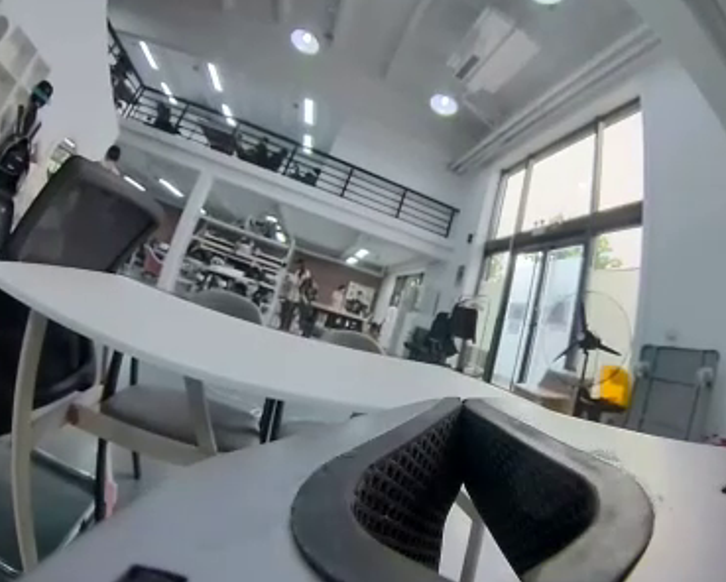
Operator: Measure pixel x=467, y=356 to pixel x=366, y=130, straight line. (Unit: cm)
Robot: 485.0 cm
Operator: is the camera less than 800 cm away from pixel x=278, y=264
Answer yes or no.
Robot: yes
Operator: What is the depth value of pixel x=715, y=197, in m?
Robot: 1.238 m
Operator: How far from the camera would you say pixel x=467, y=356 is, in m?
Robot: 4.845 m
